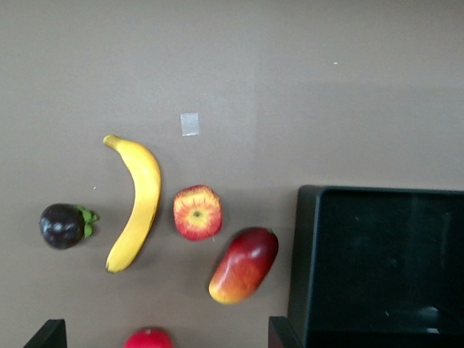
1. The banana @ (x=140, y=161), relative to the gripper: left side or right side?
left
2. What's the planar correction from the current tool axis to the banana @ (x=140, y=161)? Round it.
6 centimeters left and 8 centimeters up
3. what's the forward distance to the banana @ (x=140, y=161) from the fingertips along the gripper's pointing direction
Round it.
30 centimeters
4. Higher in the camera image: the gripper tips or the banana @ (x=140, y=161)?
the banana @ (x=140, y=161)
